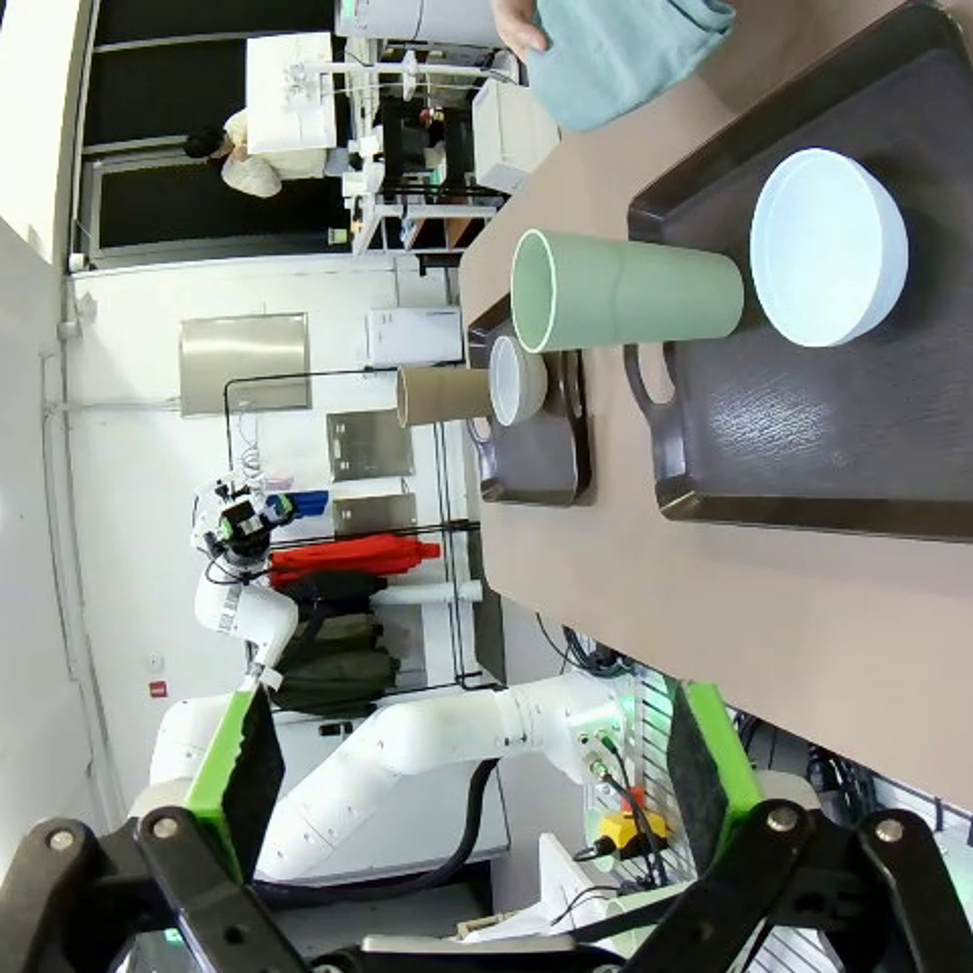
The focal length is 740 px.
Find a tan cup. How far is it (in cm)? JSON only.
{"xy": [430, 394], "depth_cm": 99.6}
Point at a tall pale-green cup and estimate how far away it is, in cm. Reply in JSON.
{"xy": [586, 292], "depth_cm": 46.3}
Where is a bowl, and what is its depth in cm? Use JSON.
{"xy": [830, 242], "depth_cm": 35.7}
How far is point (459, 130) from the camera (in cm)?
355.9
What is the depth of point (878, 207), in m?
0.30
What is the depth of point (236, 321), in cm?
493.7
